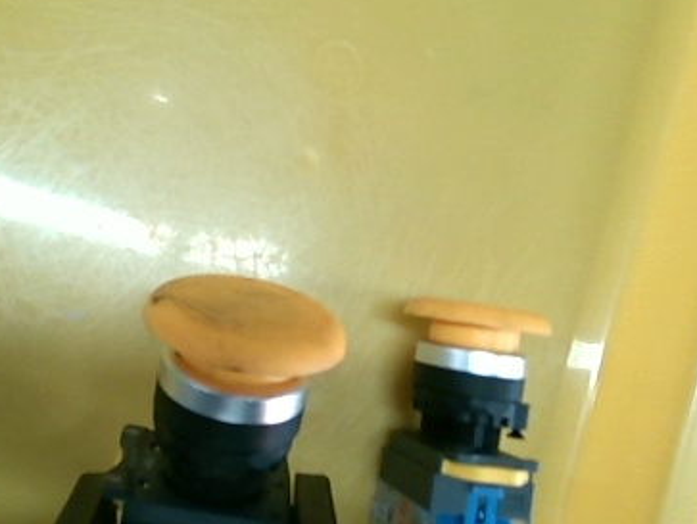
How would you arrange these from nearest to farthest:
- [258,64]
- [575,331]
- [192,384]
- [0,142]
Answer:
1. [192,384]
2. [0,142]
3. [258,64]
4. [575,331]

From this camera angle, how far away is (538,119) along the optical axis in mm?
240

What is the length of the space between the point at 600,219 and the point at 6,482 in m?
0.19

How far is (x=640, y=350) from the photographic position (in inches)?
9.35

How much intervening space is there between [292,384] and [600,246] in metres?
0.14

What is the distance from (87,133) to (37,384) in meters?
0.07

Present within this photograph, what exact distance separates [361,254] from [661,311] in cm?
9.3

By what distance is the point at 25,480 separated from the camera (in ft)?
0.61

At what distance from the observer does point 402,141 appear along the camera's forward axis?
0.23 metres

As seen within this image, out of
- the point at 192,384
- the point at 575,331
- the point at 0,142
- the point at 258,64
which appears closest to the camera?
the point at 192,384

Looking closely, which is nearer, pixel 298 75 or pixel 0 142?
pixel 0 142

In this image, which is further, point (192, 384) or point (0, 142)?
point (0, 142)

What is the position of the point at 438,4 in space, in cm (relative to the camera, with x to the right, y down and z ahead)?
(2.7, -7.9, 23.0)

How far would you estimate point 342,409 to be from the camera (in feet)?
0.71

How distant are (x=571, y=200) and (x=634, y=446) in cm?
7.6

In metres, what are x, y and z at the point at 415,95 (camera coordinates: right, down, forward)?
(0.020, -0.050, 0.227)

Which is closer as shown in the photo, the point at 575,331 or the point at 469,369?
the point at 469,369

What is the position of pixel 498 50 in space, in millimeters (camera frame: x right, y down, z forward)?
(46, -66, 236)

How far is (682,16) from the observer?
0.844 ft

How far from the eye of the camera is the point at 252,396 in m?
0.14

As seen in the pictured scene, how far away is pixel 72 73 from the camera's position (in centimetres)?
19.3

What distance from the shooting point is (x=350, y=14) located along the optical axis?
0.723 ft

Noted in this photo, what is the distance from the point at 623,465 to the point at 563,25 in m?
0.14
